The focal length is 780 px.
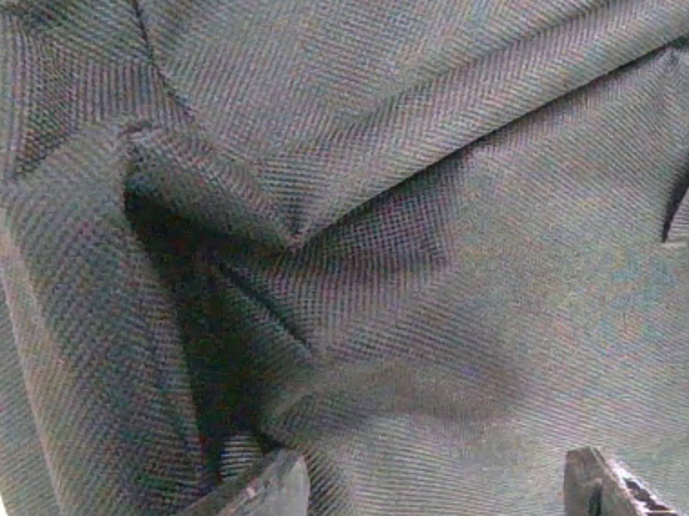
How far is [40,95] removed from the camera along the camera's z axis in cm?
11.9

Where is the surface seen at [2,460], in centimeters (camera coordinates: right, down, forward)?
(-6.8, 4.2, 16.9)

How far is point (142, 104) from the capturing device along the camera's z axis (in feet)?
0.417

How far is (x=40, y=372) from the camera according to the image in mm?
128

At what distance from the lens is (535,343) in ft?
0.528

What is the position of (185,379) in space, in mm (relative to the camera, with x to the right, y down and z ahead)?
(-25, 20, 131)

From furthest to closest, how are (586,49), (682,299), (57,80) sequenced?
(682,299)
(586,49)
(57,80)

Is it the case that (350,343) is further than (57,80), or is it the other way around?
(350,343)

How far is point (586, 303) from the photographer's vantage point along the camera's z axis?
0.538ft

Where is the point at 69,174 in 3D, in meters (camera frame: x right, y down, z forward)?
(-0.037, -0.011, 0.119)

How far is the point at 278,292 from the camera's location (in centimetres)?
14.3

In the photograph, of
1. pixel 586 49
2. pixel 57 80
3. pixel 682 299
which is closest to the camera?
pixel 57 80

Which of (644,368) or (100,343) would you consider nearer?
(100,343)

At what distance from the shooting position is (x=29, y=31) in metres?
0.120

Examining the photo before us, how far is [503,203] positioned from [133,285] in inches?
2.69

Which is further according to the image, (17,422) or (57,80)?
(17,422)

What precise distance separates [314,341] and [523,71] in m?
0.062

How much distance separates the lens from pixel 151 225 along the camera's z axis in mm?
128

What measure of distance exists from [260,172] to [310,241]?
16 mm

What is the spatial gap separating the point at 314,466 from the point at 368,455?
1.2 cm

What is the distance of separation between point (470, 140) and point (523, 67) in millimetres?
16

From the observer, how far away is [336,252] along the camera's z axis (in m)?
0.145
